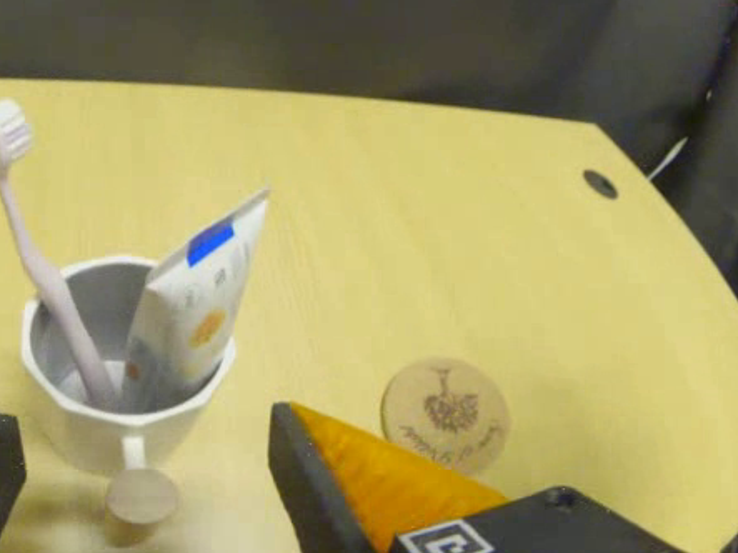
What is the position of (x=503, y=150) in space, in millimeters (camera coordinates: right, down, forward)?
(173, -158, 625)

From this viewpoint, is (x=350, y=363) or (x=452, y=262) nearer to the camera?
(x=350, y=363)

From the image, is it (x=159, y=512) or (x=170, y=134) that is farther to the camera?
(x=170, y=134)

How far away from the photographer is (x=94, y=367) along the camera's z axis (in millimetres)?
190

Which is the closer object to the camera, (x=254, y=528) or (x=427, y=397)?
(x=254, y=528)

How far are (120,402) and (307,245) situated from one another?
0.22 meters

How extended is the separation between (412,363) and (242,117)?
0.31 metres

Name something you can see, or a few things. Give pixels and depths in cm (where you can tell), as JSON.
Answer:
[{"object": "round coaster", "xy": [445, 415], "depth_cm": 34.8}, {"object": "white cup", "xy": [120, 388]}]

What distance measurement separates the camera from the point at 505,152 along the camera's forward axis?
24.55 inches

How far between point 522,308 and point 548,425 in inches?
4.64

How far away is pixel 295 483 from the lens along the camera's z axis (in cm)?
12.8

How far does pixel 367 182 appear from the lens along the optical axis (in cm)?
48.4

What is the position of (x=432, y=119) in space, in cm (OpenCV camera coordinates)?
(8.5, -20.3, 61.8)

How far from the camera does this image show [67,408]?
0.535 feet

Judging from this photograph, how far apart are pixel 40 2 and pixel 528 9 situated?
1.974ft

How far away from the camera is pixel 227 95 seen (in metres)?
0.51

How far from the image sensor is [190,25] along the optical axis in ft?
1.51

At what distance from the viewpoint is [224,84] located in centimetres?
53.1
